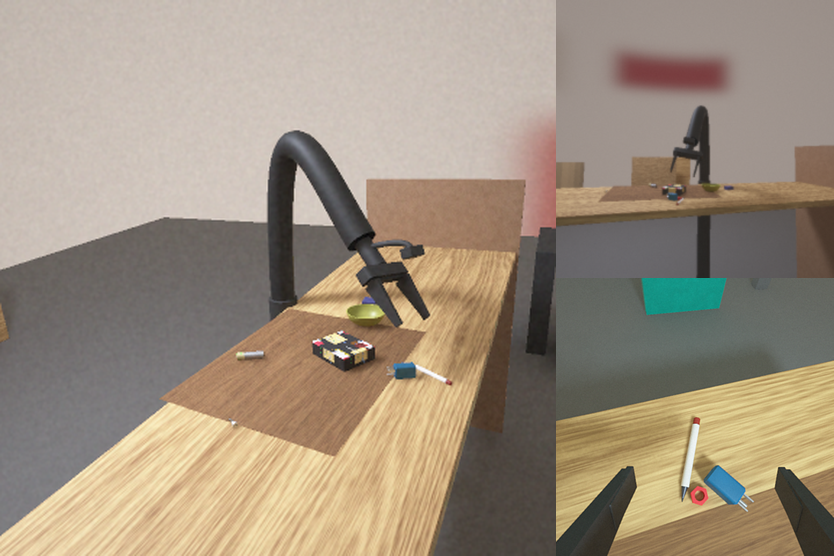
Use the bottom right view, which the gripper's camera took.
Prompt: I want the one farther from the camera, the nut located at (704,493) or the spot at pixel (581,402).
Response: The spot at pixel (581,402)

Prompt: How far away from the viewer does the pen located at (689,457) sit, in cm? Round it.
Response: 24 cm

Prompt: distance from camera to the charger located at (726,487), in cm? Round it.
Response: 21 cm

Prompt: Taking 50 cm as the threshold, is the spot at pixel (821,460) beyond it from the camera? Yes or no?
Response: No

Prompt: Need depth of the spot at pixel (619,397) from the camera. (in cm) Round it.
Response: 117 cm

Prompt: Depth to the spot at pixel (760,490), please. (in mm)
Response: 244 mm

